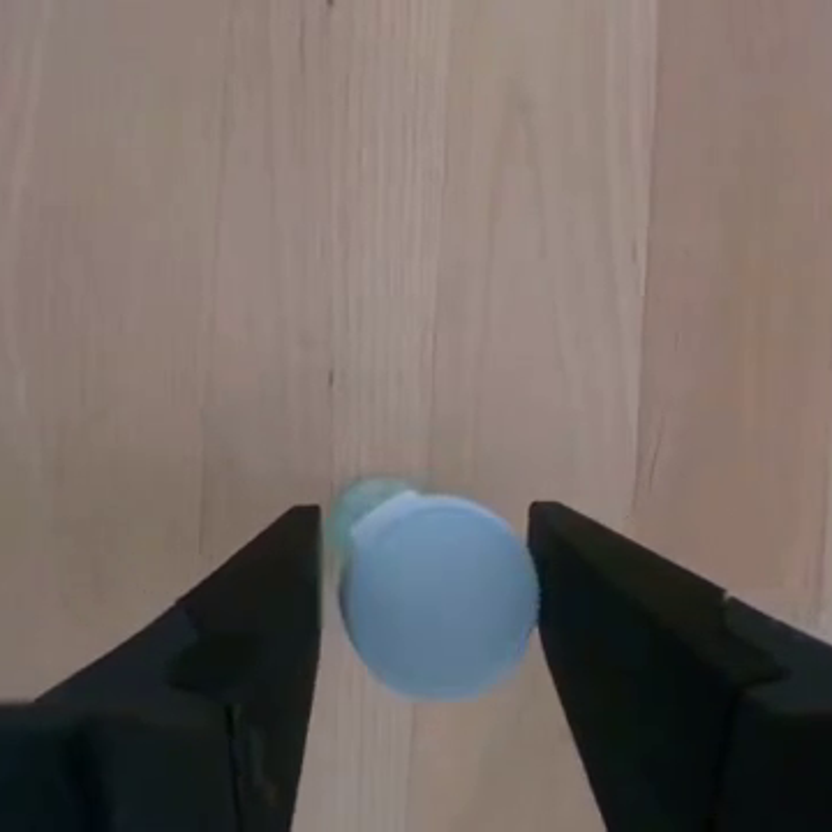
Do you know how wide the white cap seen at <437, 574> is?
25 mm
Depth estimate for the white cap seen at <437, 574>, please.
96 mm
